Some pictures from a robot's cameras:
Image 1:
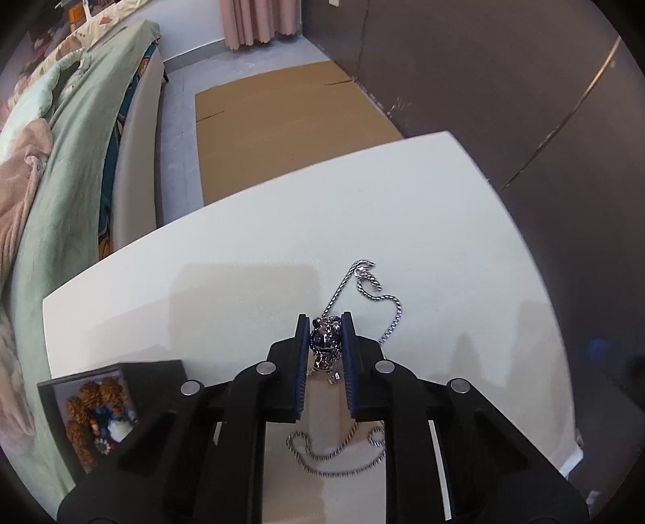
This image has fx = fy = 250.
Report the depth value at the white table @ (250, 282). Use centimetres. 14.5cm
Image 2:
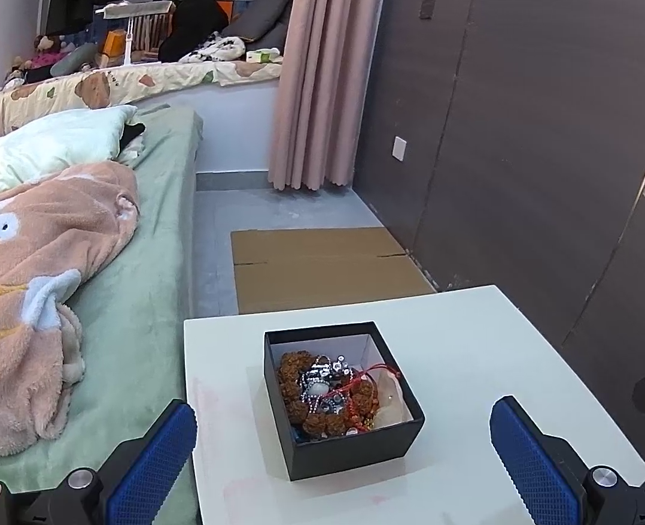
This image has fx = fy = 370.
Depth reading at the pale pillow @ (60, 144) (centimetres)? 66.9cm
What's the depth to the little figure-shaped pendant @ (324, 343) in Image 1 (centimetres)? 12.1cm
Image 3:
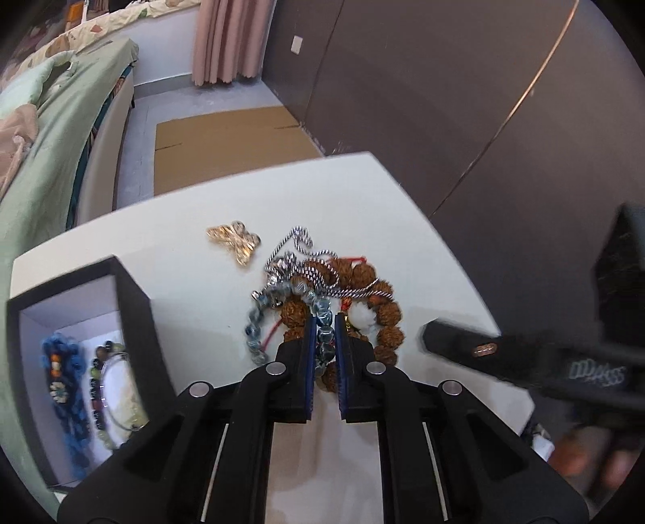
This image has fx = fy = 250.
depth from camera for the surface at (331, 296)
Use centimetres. 16.9cm
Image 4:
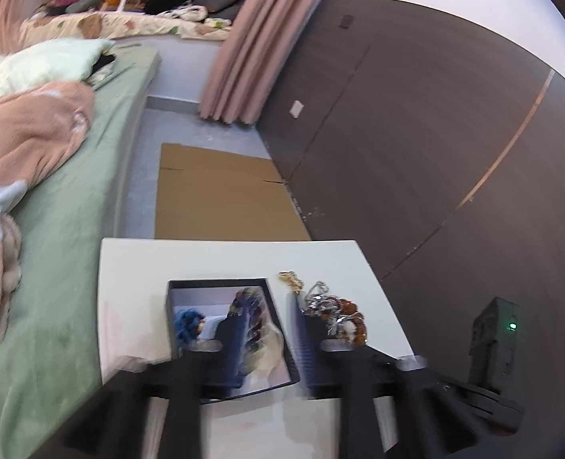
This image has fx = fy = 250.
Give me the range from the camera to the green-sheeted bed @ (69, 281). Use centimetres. 19.7cm
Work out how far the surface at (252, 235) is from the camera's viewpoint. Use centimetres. 102.4cm
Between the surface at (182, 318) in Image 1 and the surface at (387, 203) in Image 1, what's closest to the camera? the surface at (182, 318) in Image 1
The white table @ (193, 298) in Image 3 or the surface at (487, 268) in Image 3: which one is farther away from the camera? the surface at (487, 268) in Image 3
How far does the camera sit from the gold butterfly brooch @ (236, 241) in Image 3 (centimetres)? 18.0cm
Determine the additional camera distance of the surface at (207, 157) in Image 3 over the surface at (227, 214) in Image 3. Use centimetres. 64.2cm
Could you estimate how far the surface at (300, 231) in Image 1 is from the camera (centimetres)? 15.6cm
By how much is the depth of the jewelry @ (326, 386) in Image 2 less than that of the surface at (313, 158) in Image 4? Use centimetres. 87.0cm
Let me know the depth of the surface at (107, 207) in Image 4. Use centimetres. 32.4cm
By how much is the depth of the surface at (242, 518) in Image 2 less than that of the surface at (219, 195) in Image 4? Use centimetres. 87.6cm
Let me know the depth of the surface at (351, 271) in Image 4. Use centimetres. 42.6cm
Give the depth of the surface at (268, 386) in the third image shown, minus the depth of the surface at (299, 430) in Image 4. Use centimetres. -13.6cm
